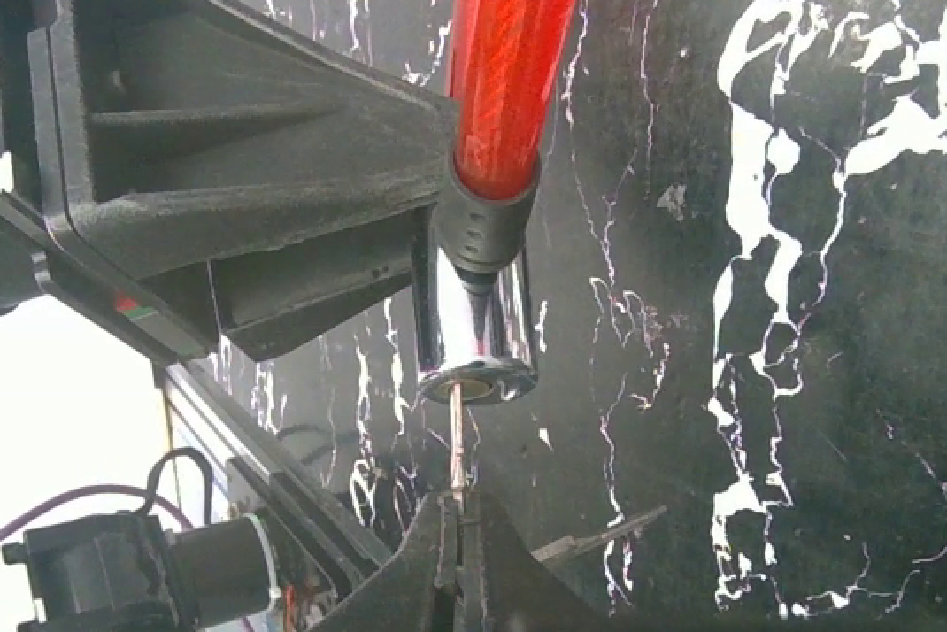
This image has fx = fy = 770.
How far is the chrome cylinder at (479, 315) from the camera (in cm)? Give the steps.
Physical span ~ 2.3 cm
Edges: (416, 319), (529, 313)
Span in the image = sqrt((529 - 416)**2 + (319 - 313)**2) = 113 px
Distance = focal length * physical span / span in the image = 770 * 2.3 / 113 = 15.7 cm
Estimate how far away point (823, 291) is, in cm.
15.5
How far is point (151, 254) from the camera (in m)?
0.149
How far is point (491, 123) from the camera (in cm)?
11.1
